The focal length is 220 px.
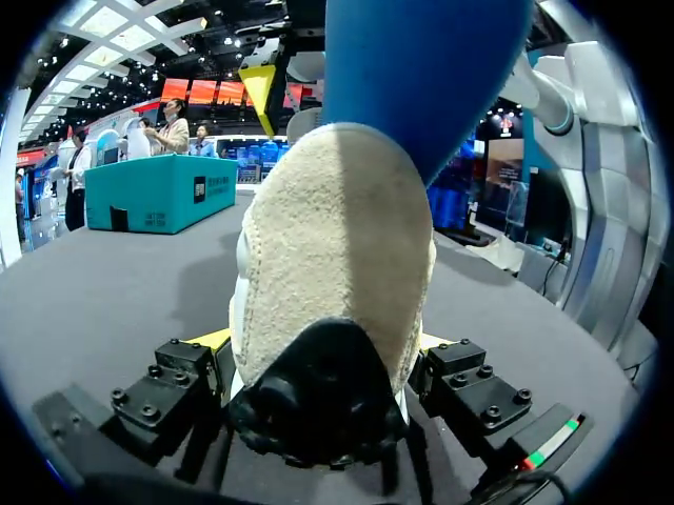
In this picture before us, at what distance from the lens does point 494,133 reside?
3873mm

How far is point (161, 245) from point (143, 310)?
179 millimetres

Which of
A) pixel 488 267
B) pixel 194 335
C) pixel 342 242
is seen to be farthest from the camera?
pixel 488 267

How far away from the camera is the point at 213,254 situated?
0.268 meters

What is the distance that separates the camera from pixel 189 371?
0.195 ft

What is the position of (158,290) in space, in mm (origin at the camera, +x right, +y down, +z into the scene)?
(-165, 38, 166)

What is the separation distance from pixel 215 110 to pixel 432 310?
6.443 m

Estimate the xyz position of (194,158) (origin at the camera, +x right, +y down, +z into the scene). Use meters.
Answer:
(-0.262, -0.181, 0.345)

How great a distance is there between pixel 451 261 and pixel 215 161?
0.541 m

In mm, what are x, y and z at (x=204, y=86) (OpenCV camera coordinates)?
(-3369, -4439, 4021)

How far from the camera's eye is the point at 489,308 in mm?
201

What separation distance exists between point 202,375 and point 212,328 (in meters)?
0.086

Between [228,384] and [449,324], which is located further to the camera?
[449,324]

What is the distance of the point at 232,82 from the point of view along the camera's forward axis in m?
4.263

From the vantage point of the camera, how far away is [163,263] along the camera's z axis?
0.717ft

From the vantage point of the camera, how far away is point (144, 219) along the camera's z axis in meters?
0.300

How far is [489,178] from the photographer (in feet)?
13.673

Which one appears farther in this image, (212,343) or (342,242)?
(212,343)

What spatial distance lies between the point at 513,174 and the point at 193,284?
19.342 ft

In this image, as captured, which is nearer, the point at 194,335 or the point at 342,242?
the point at 342,242

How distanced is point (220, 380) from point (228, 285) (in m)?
0.136

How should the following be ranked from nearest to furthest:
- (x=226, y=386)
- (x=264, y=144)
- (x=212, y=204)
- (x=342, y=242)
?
(x=342, y=242) → (x=226, y=386) → (x=212, y=204) → (x=264, y=144)

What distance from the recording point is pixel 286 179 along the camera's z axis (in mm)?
57
